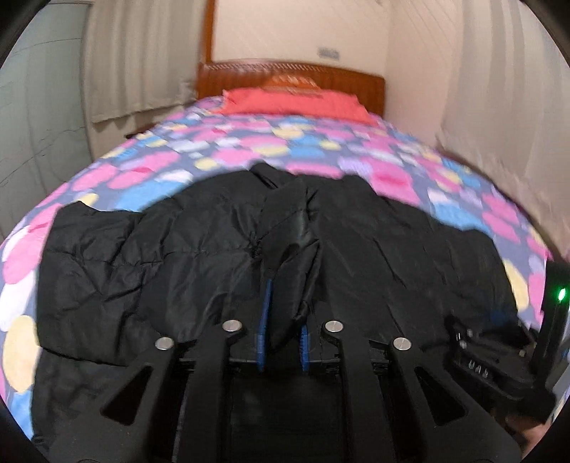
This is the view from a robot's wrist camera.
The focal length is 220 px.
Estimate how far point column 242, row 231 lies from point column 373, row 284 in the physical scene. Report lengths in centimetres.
about 14.3 cm
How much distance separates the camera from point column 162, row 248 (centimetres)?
about 19.8 cm
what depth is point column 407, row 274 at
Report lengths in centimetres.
about 19.5 cm
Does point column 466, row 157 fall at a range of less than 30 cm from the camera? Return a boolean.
false
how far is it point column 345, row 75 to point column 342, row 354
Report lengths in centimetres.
about 178.7 cm
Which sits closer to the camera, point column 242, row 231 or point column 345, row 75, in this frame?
point column 242, row 231
